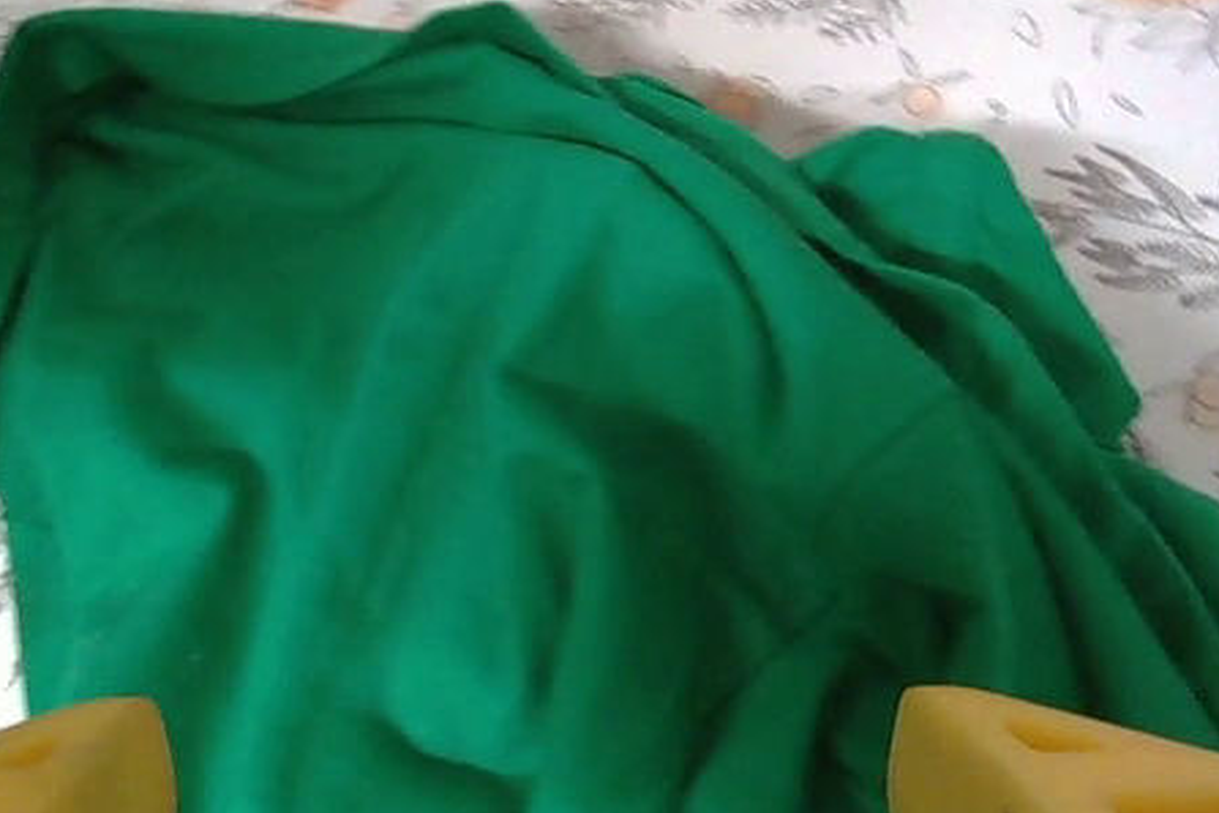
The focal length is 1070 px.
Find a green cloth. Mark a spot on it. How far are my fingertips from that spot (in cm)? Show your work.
Where the fingertips would meet: at (531, 743), depth ≈ 9.3 cm
Green cloth: at (524, 459), depth ≈ 19.6 cm
Ahead = object depth − fingertip depth = 19.6 − 9.3 = 10.3 cm
Right of the fingertips ≈ 0.0 cm
Down from the fingertips ≈ -1.3 cm
Total distance = √(ahead² + right² + down²) = √(10.3² + 0.0² + (-1.3)²) = 10.4 cm
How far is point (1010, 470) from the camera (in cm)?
18.2
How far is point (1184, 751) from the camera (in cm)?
7.6
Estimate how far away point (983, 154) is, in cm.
23.0
